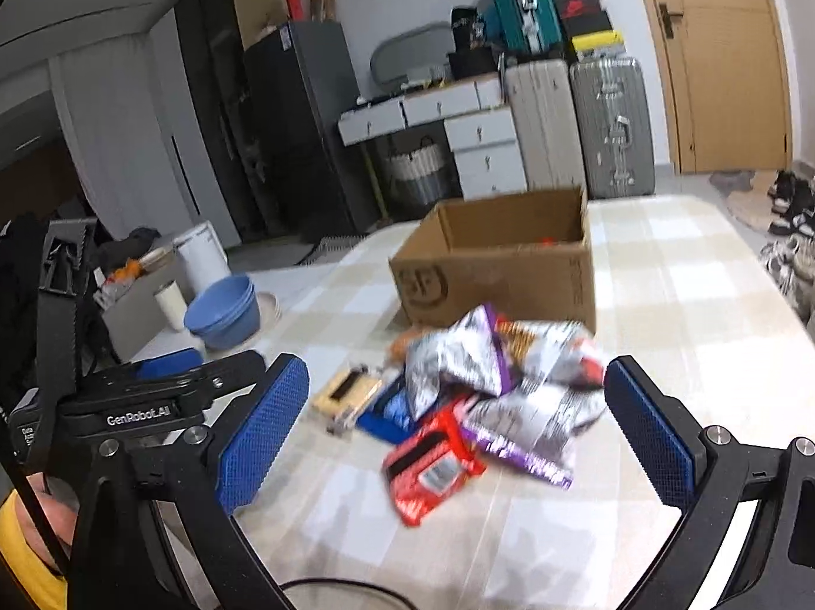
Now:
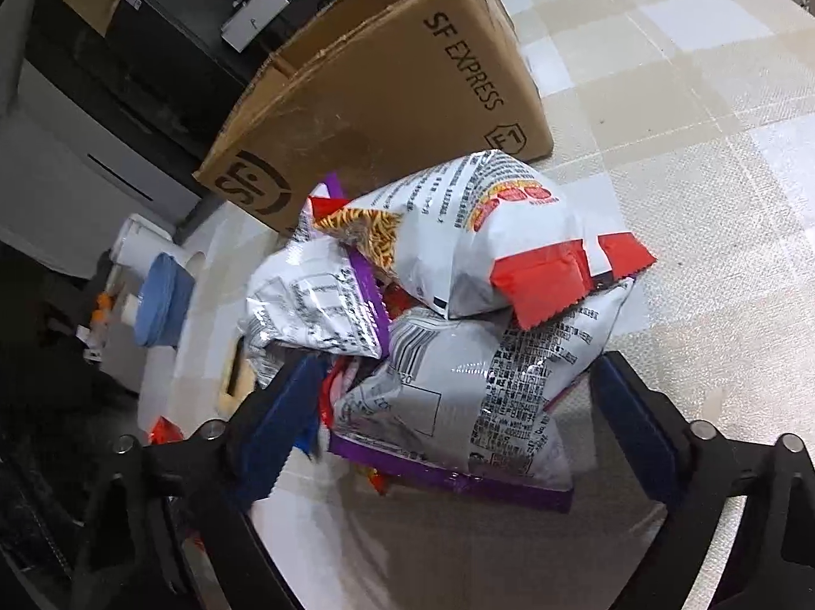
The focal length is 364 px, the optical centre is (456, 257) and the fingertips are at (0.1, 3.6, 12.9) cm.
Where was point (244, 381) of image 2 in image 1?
[358, 394]
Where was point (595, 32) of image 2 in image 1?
[636, 275]
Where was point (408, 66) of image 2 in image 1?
[551, 274]
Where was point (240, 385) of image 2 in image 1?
[353, 394]
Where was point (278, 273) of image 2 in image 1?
[460, 340]
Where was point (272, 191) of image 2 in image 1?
[434, 293]
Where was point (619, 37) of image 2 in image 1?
[648, 282]
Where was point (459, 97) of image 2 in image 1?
[564, 295]
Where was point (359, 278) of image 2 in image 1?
[498, 356]
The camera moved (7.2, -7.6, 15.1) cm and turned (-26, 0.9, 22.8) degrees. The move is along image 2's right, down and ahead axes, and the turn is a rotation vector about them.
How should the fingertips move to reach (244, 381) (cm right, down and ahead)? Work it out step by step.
Same point in image 1: (358, 394)
Lens distortion: too large to triangulate
Depth by eye: about 20.2 cm
Right of the camera: about -14.1 cm
Down from the camera: about 8.3 cm
Offset = (right, down, depth) - fingertips = (-14.1, 8.3, 20.2) - (0.1, 3.6, 12.9) = (-14.2, 4.7, 7.3) cm
Between the fingers? no
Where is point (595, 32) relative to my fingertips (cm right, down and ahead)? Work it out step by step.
Same point in image 1: (636, 275)
Lens distortion: noticeable, but triangulation still works here
With the camera's turn undone = (636, 275) rotated by (26, -0.9, -22.8) degrees = (609, 23)
Shift in x = 609 - 595 = 14 px
Pixels from centre = 609 - 456 = 153 px
Depth = (focal length * move right - pixels from centre * move ahead) / shift = (364 * 7.2 - 153 * 15.1) / 14 = (2620.8 - 2310.3) / 14 = 310.5 / 14 = 22.2 cm
Right of the camera: about 10.5 cm
Down from the camera: about -17.2 cm
Offset = (right, down, depth) - fingertips = (10.5, -17.2, 22.2) - (0.1, 3.6, 12.9) = (10.4, -20.8, 9.3) cm
Between the fingers? no
